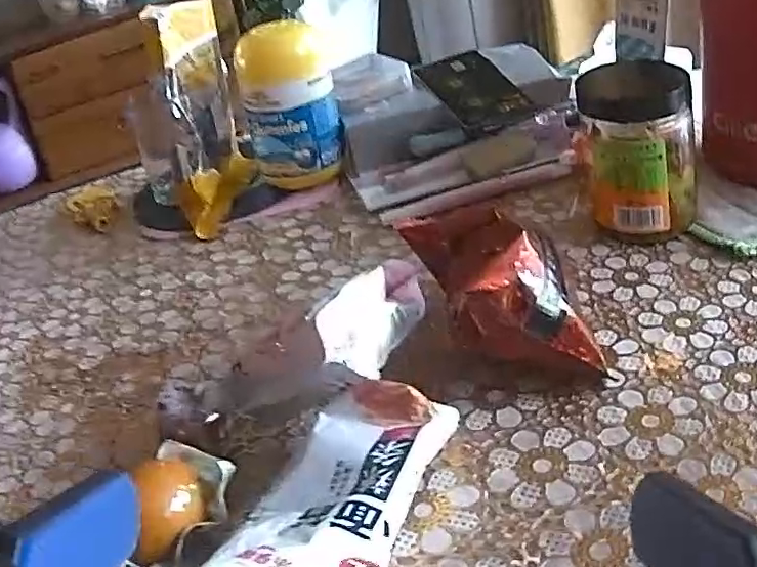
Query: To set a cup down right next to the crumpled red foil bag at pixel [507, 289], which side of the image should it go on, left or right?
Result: right
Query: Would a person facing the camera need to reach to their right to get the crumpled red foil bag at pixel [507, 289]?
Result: no
